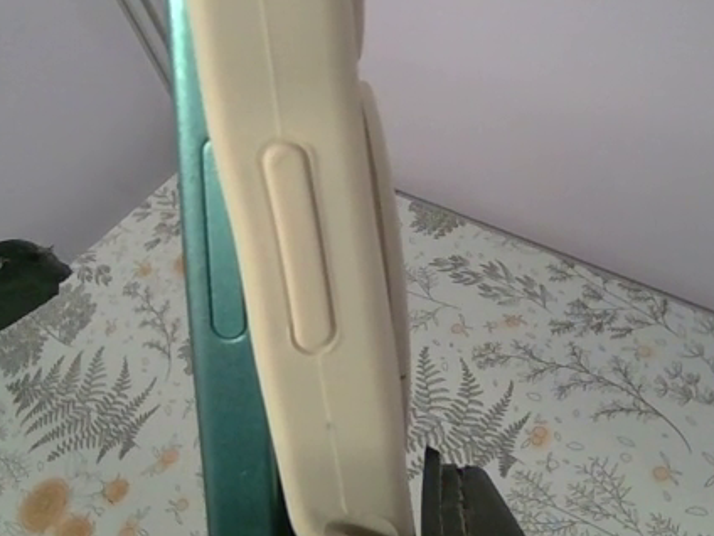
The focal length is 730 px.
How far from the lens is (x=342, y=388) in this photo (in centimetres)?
6.3

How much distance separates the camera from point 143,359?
0.614 m

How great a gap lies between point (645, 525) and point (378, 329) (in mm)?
420

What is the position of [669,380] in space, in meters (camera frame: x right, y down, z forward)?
(0.208, 0.074, 0.472)

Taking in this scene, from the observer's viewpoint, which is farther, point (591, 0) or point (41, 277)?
point (591, 0)

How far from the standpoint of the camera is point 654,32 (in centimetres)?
37.6

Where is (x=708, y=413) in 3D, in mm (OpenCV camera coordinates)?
(224, 93, 450)

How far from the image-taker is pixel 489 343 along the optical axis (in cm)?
53.1

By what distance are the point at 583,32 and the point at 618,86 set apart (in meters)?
0.039

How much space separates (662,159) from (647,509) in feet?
0.695

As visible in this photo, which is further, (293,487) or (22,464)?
(22,464)

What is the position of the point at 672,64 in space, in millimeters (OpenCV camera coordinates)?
(171, -110, 381)

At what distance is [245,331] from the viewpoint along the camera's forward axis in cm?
6.6

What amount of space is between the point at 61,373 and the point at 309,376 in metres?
0.625

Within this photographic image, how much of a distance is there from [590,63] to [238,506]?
0.405 metres

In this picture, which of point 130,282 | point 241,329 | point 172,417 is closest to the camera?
point 241,329

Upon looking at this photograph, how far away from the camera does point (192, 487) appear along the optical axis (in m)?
0.521

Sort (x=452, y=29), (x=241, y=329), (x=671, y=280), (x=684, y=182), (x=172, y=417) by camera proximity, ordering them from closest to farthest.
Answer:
(x=241, y=329), (x=684, y=182), (x=452, y=29), (x=671, y=280), (x=172, y=417)

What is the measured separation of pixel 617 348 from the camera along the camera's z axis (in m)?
0.498

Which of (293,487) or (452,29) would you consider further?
(452,29)

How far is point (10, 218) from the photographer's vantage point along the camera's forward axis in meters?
0.725

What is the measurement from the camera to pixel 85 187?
77.0 cm

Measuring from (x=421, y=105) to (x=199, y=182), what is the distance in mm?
515
